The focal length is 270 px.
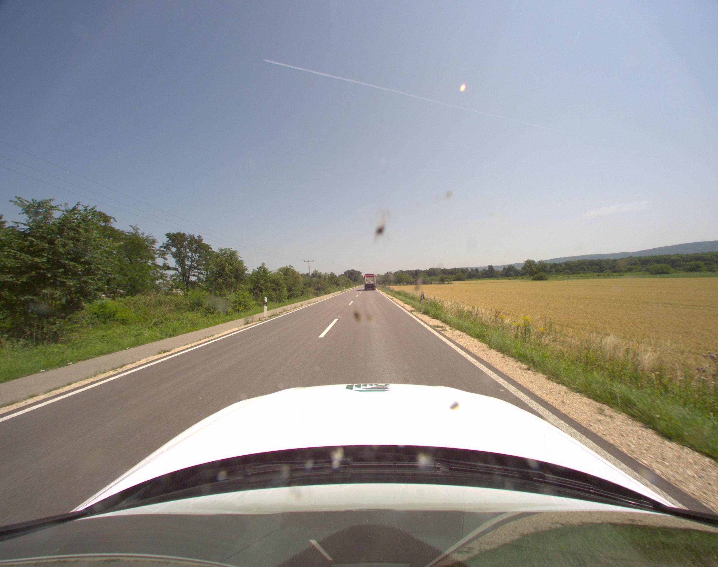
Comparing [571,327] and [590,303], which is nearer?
[571,327]

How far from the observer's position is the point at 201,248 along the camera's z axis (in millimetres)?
51390

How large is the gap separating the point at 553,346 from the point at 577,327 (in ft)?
19.0

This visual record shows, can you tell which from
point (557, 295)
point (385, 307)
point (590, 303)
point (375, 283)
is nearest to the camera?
point (385, 307)

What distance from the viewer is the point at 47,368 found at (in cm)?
694

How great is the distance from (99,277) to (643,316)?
85.7 ft

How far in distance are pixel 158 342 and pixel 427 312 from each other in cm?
1153

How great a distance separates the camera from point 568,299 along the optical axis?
2421 cm

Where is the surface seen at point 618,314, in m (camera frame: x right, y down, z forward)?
(13.73, 1.73, 14.52)

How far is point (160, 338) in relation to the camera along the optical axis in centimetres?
1066

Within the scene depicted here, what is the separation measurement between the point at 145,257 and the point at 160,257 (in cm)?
459

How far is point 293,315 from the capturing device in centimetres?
1448

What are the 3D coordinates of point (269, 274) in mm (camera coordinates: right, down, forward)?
(-10216, -810, 29201)

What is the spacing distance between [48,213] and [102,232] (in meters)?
1.80

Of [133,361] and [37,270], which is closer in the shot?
[133,361]

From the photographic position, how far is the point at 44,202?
1178 cm

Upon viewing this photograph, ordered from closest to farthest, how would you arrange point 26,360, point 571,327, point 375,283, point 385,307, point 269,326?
point 26,360, point 269,326, point 571,327, point 385,307, point 375,283

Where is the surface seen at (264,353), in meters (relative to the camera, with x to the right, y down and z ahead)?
(-2.28, 1.63, 6.16)

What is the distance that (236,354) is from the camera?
6.28m

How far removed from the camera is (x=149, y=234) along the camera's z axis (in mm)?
43792

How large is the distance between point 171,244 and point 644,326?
62115mm

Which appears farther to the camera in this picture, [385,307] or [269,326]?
[385,307]

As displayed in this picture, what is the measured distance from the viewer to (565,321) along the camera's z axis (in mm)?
12982
